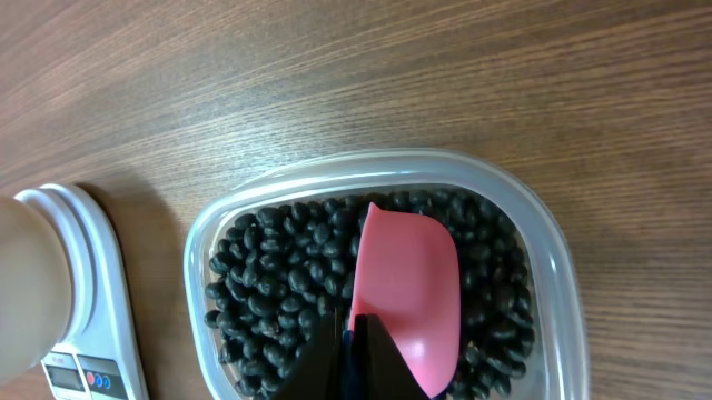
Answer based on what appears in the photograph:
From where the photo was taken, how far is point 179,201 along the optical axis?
11.00 inches

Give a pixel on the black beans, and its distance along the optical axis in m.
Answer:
[279,279], 0.160 m

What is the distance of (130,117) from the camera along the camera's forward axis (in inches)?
11.72

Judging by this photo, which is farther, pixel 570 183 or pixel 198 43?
pixel 198 43

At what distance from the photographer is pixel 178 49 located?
0.264 metres

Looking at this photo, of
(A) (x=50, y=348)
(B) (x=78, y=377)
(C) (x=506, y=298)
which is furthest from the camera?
(B) (x=78, y=377)

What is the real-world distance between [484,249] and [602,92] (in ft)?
0.277

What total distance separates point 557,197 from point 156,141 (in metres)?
0.281

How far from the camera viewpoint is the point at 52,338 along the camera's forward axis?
28.0 centimetres

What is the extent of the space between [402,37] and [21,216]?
310 millimetres

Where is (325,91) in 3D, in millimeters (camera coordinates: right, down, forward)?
(-16, -63, 211)

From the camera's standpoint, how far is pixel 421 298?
0.389 feet

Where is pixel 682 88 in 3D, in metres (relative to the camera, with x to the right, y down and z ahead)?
(0.129, -0.043, 0.139)

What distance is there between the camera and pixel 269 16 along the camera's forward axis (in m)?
0.225

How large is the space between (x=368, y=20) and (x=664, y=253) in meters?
0.176

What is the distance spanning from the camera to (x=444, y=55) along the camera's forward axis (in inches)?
7.04

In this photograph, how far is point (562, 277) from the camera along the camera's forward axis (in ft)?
0.337

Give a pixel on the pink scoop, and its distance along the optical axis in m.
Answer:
[406,290], 0.118 m

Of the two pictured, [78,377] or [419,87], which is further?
[78,377]
